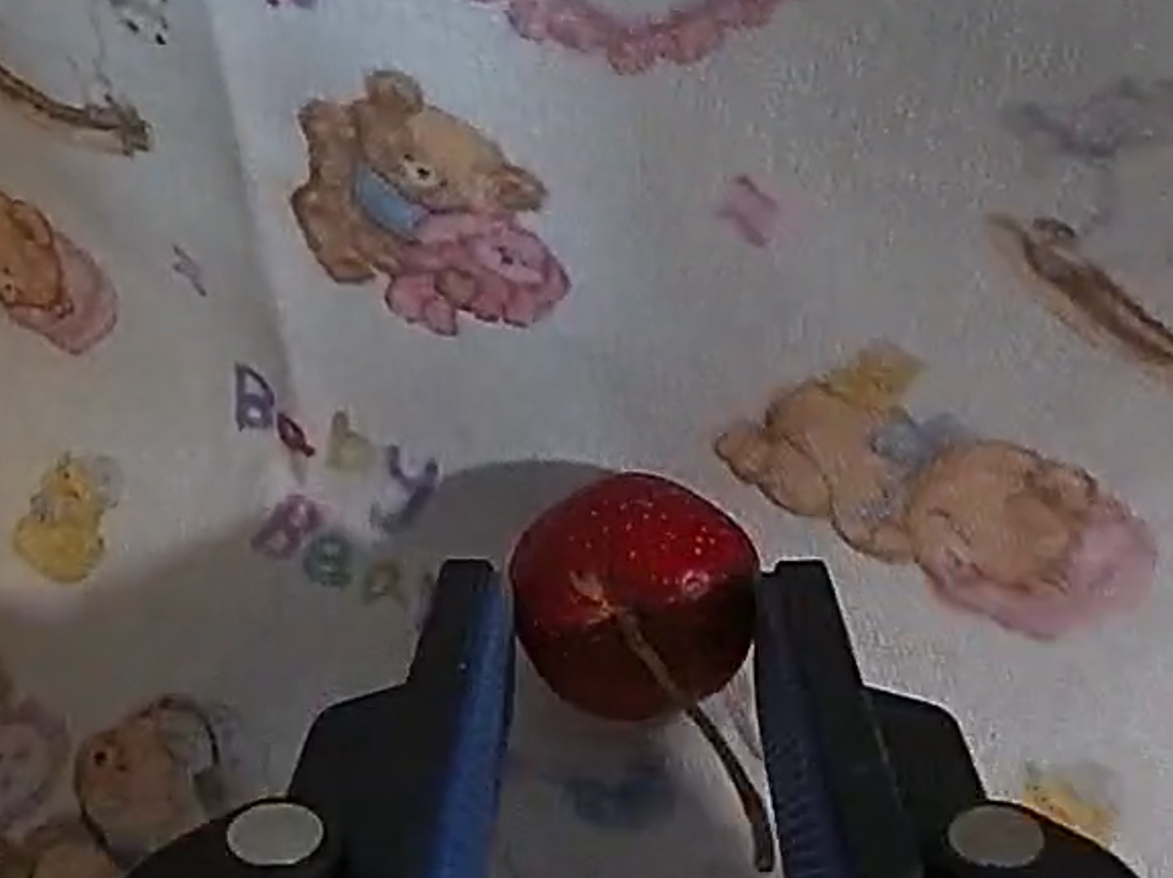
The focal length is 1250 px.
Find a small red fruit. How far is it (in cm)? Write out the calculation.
Position in the image: (627, 570)
Endpoints: (579, 488), (696, 702)
Size in pixels = sqrt((696 - 579)^2 + (702 - 488)^2) = 244 px
Physical size: about 2.6 cm
Distance = focal length * physical size / size in pixels = 1250 * 2.6 / 244 = 13.3 cm
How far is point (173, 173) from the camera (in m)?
0.134
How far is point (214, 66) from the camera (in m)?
0.120
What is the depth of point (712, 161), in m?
0.108
